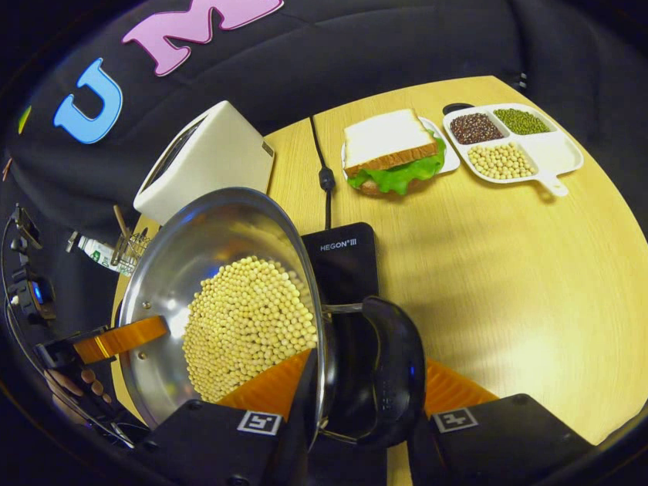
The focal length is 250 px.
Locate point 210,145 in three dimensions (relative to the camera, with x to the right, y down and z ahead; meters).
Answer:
(-0.149, -0.140, 0.272)

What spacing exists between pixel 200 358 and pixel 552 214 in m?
0.379

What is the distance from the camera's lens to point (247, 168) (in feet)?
1.106

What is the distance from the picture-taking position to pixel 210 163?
269mm

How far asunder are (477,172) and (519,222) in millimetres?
71

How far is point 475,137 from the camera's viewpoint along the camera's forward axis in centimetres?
22.4

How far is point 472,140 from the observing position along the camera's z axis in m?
0.225

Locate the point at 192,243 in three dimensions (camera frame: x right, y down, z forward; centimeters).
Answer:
(-13.7, 0.0, 23.2)

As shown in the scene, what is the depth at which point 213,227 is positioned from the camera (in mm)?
221

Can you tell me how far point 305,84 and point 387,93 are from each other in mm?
217

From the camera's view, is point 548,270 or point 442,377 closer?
point 442,377

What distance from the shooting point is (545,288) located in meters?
0.137

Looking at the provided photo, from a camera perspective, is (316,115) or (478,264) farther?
(316,115)

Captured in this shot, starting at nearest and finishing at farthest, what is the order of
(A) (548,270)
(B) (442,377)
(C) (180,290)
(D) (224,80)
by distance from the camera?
1. (B) (442,377)
2. (A) (548,270)
3. (C) (180,290)
4. (D) (224,80)

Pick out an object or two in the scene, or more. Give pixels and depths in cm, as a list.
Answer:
- sandwich [394,152]: 22.1 cm

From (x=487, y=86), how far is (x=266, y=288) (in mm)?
490

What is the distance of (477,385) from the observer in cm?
7.4

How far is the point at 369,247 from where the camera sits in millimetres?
192
